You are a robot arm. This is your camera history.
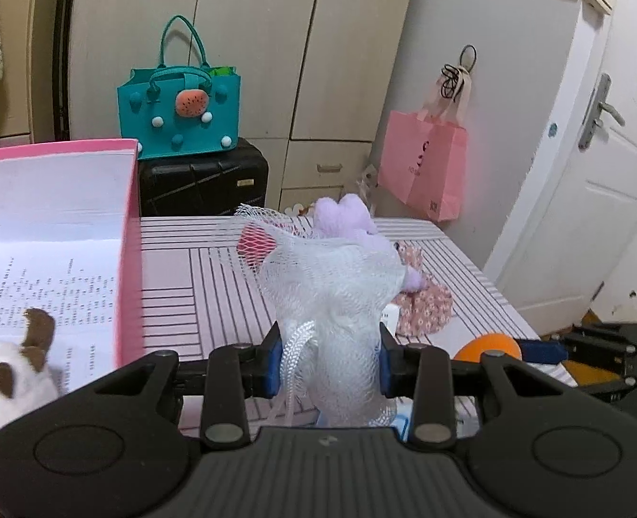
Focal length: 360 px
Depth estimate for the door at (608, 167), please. Looking through the camera, the door at (608, 167) is about 79.9 cm away.
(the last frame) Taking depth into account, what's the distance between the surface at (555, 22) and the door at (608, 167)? The distance from the surface at (555, 22) to the door at (608, 167) is 51.0 cm.
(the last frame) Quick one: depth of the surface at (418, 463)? The camera is separated from the surface at (418, 463) by 5.1 cm.
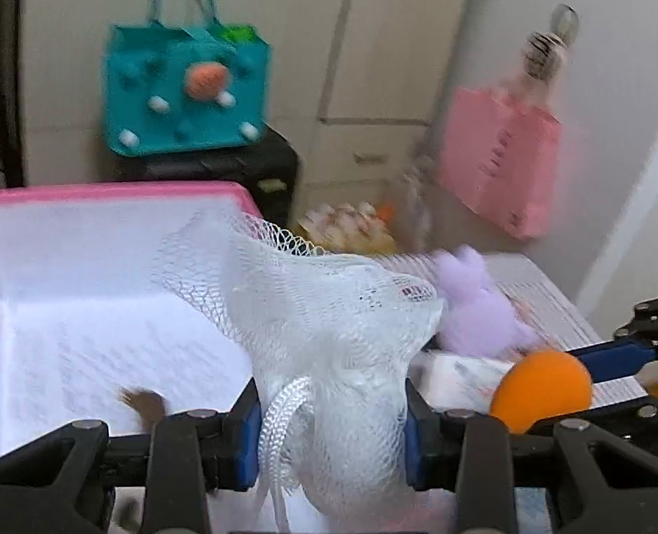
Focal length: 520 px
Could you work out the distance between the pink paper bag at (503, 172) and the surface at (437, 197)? Measured point to point, the pink paper bag at (503, 172) and the surface at (437, 197) are 30.4 cm apart.
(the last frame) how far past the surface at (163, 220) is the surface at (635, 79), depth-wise Measured from the camera, the surface at (635, 79) sits behind the surface at (163, 220) by 43.7 cm.
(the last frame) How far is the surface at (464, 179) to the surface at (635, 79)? As the crow flies, the surface at (464, 179) to the surface at (635, 79) is 47.7 cm.
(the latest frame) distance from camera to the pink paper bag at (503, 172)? Measured from the camera, the pink paper bag at (503, 172) is 108.6 cm away.
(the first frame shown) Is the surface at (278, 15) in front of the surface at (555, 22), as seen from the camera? No
